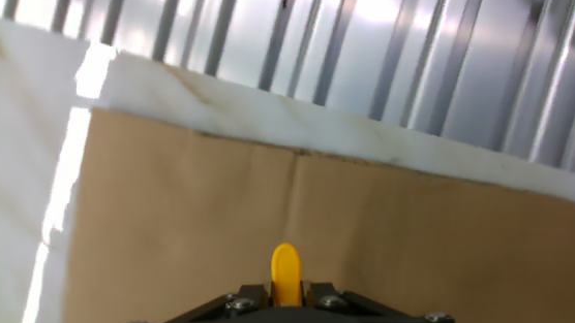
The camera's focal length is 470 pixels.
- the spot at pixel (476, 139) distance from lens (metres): 0.308
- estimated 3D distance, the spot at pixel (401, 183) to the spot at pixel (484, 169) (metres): 0.054
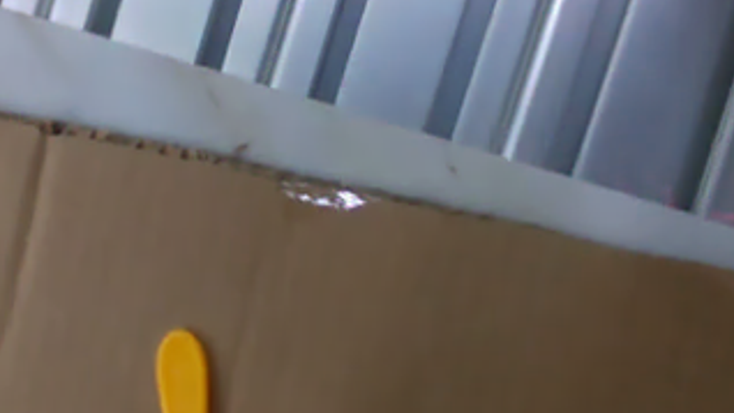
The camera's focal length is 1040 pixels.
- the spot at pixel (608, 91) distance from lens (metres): 0.347
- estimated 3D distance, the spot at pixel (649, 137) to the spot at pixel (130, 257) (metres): 0.172
